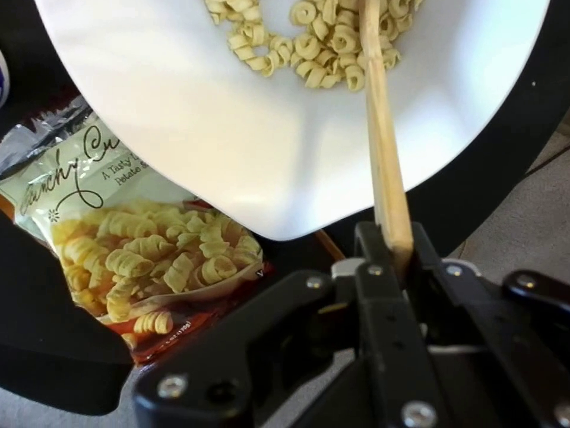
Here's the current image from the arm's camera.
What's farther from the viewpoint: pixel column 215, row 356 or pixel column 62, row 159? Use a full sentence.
When pixel column 215, row 356 and pixel column 62, row 159 are compared by camera distance, the farther is pixel column 62, row 159.
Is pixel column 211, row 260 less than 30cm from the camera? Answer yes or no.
no
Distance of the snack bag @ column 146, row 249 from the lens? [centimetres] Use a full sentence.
The depth of the snack bag @ column 146, row 249 is 46.0cm.
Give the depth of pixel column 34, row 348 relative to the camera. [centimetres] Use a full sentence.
The distance between the camera and pixel column 34, row 348 comes out to 65.8cm.
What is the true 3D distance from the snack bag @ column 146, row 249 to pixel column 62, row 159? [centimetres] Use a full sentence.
Measured point to point, the snack bag @ column 146, row 249 and pixel column 62, row 159 are 11.6cm apart.
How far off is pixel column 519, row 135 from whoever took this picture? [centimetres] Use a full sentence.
Measured from the camera, pixel column 519, row 135 is 41.4cm away.
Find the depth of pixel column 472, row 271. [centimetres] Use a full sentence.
From the lens, pixel column 472, row 271 is about 12.4cm away.
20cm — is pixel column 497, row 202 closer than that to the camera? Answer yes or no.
no
